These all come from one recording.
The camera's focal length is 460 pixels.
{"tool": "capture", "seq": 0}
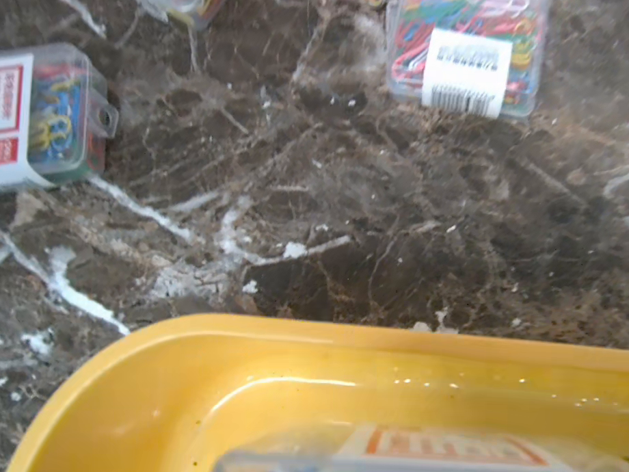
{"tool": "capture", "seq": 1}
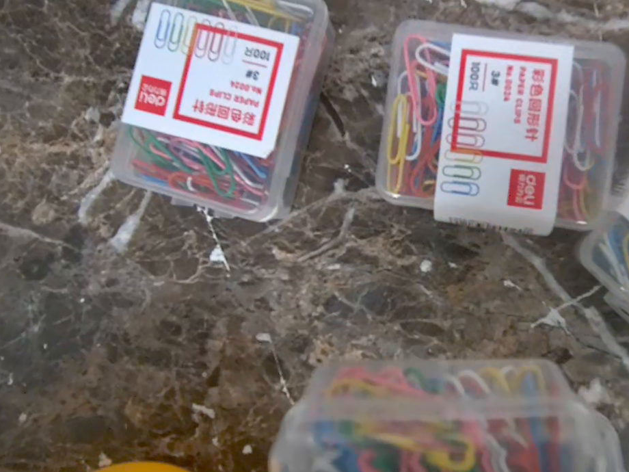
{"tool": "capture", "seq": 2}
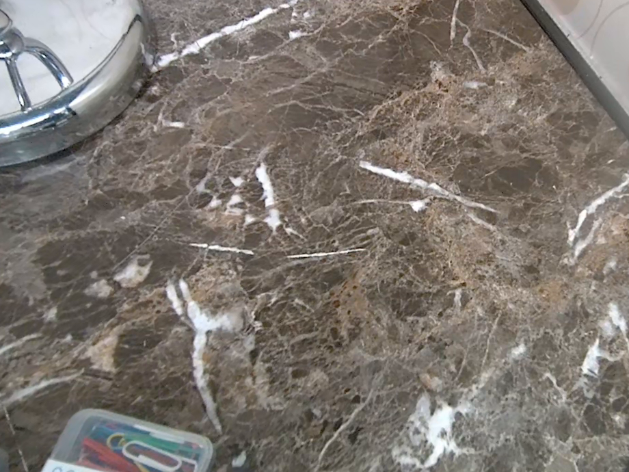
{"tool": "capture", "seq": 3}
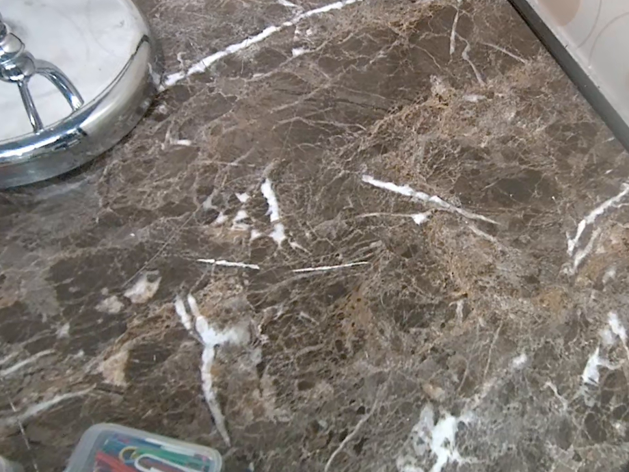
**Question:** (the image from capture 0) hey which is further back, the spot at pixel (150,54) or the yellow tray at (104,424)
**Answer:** The spot at pixel (150,54).

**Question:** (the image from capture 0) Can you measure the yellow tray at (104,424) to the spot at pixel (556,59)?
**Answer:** Roughly 22.6 cm in a straight line.

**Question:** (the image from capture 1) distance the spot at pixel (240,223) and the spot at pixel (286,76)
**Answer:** Around 5.4 cm, point to point.

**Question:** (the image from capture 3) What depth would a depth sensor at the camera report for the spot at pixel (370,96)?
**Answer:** It's roughly 30.5 cm from the lens.

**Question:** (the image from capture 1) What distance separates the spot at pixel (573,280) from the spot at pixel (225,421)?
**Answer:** Somewhere around 12.9 cm.

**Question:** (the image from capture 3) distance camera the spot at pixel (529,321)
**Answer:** Its depth is about 23.4 cm.

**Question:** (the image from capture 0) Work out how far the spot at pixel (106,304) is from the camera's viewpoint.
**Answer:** About 22.4 cm.

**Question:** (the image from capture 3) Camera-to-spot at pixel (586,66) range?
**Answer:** 37.6 cm or so.

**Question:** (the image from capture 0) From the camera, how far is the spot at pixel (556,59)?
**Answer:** Roughly 20.2 cm from the viewpoint.

